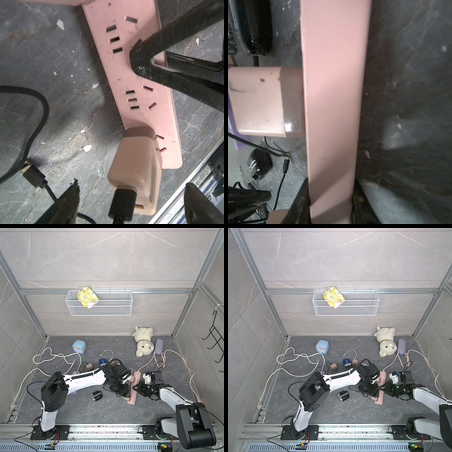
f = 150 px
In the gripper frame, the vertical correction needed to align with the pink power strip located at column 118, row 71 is 6.4 cm up.
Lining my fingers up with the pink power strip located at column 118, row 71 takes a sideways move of 1.0 cm to the left.
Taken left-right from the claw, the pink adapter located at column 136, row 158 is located 0.3 cm to the right.
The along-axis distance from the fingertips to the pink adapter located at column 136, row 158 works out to 1.4 cm.
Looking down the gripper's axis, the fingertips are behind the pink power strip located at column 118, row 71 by 4.4 cm.
